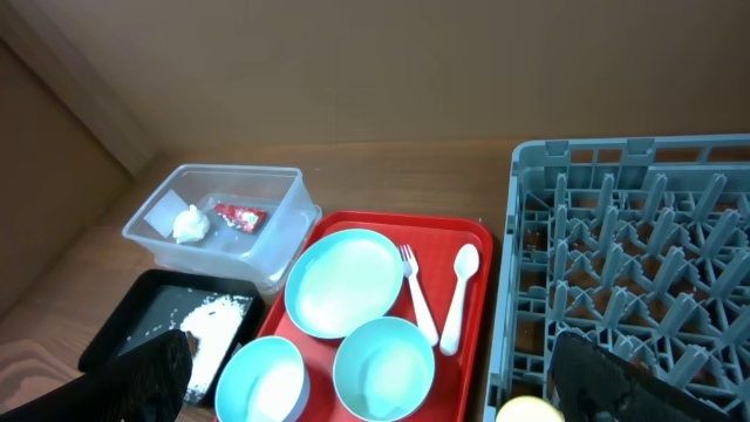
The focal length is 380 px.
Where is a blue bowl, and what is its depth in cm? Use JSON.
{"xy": [383, 363], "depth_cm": 47.7}
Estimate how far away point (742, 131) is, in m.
0.555
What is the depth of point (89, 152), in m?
0.923
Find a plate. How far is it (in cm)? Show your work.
Location: (345, 280)
Endpoints: (287, 312), (398, 252)
Size in pixels = sqrt((398 - 287)**2 + (312 - 252)**2) = 126 px
Physical size ~ 18.6 cm
Depth = focal length * physical size / size in pixels = 380 * 18.6 / 126 = 56.1 cm
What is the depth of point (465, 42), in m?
0.579
